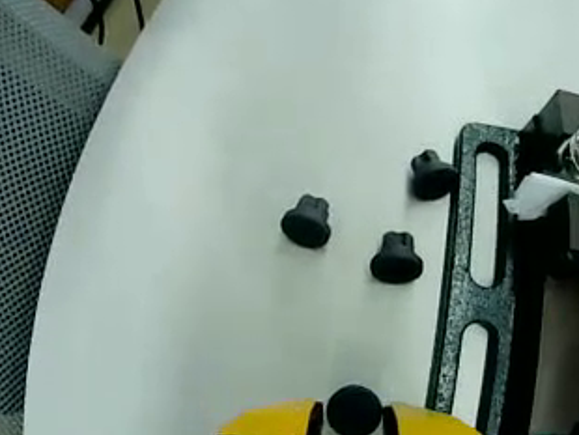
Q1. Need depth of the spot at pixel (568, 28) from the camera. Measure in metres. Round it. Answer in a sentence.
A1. From the lens, the spot at pixel (568, 28) is about 0.16 metres away.

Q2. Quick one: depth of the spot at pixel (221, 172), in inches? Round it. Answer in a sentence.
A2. Seen from the camera, the spot at pixel (221, 172) lies at a depth of 7 inches.

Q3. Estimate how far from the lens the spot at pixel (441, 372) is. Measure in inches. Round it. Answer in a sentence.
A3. Along the camera's viewing axis, the spot at pixel (441, 372) is 5 inches out.

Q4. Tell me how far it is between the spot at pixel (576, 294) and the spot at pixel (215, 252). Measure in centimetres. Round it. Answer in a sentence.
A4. Measured in 3D, the distance from the spot at pixel (576, 294) to the spot at pixel (215, 252) is 13 centimetres.

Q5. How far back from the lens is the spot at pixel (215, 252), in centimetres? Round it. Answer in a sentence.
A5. Along the camera's viewing axis, the spot at pixel (215, 252) is 16 centimetres out.

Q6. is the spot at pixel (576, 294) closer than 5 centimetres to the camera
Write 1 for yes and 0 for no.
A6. 0

